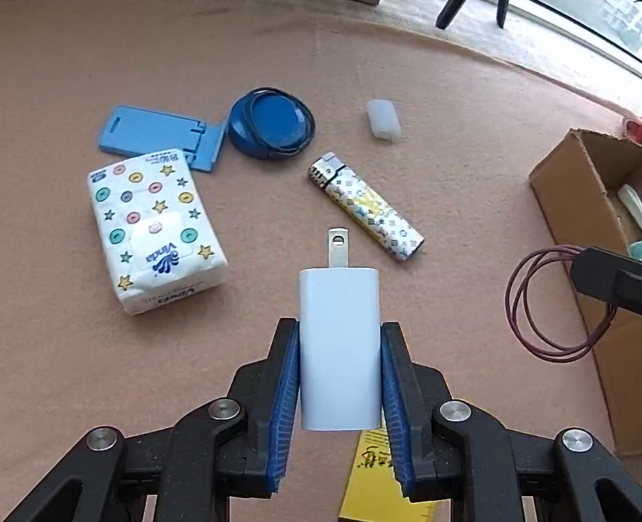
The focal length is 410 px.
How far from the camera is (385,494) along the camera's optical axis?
17.9 centimetres

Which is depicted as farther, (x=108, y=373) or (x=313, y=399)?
(x=108, y=373)

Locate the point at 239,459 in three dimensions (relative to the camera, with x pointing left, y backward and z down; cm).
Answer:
(1.6, -7.3, 3.9)

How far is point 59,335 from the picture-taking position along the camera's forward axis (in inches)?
6.66

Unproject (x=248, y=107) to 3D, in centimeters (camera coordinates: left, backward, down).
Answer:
(4.5, -23.7, -9.4)

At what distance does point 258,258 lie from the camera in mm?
218

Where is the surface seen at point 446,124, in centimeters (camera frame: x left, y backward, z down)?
(-10.4, -31.2, -11.2)

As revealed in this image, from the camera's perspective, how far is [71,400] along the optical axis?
6.26 inches

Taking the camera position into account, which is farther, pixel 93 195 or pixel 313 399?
pixel 93 195

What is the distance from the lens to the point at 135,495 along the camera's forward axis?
68 millimetres

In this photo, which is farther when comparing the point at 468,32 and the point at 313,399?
the point at 468,32

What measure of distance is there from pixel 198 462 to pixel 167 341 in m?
0.13

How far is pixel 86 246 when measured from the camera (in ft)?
0.63

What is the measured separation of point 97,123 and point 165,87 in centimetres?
5.5

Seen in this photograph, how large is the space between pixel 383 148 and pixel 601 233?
0.17 m

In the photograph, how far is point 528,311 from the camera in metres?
0.25

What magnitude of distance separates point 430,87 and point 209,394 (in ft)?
0.99

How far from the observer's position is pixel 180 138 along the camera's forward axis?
0.757 feet

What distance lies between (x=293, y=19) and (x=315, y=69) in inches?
2.71

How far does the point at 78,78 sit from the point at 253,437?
276 millimetres

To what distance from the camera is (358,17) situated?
357 mm

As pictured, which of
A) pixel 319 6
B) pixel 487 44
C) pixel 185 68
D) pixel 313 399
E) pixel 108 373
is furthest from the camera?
pixel 487 44

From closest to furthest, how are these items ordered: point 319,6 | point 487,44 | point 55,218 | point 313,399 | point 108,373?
point 313,399
point 108,373
point 55,218
point 319,6
point 487,44
